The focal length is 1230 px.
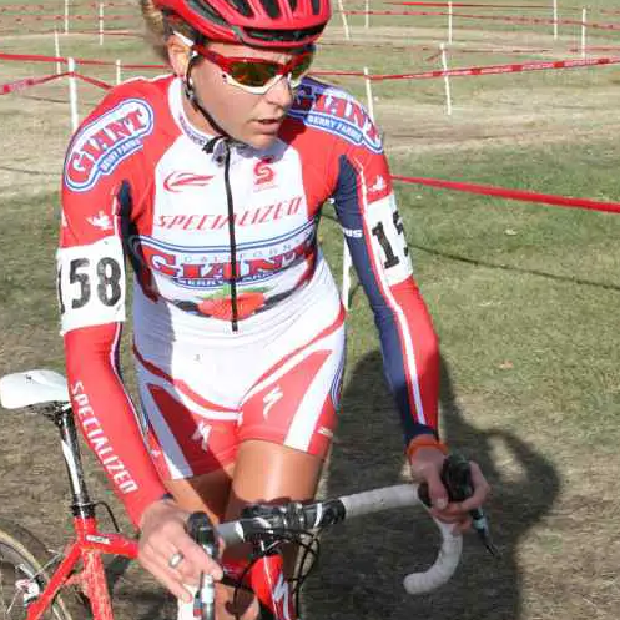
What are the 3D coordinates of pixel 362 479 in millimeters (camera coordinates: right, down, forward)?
(270, 874, 6330)

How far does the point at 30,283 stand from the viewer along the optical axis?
10104mm

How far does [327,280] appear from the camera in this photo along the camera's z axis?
11.5ft

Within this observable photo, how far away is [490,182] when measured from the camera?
1394 centimetres

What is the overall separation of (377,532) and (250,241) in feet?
9.40

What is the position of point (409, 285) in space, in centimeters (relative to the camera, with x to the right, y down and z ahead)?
(26, -6, 319)

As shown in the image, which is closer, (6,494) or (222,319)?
(222,319)

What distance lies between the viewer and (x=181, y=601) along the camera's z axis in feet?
7.32

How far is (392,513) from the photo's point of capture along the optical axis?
590 cm

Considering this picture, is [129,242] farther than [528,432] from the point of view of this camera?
No

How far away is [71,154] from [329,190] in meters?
0.70

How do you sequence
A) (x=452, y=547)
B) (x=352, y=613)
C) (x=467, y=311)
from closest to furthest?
1. (x=452, y=547)
2. (x=352, y=613)
3. (x=467, y=311)

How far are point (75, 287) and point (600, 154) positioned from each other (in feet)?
44.9

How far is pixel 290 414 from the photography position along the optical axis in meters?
3.23

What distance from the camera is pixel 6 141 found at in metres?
18.6

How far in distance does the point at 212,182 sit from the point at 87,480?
3599 mm

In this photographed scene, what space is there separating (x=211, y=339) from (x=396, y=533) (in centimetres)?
260

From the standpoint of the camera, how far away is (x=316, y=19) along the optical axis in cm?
276

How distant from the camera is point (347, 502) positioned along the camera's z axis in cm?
249

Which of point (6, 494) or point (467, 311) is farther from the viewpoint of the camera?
point (467, 311)

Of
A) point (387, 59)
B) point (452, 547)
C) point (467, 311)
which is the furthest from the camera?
point (387, 59)

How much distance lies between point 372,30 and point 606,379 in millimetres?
31542

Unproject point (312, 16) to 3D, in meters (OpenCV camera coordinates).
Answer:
(0.01, -0.66, 2.75)
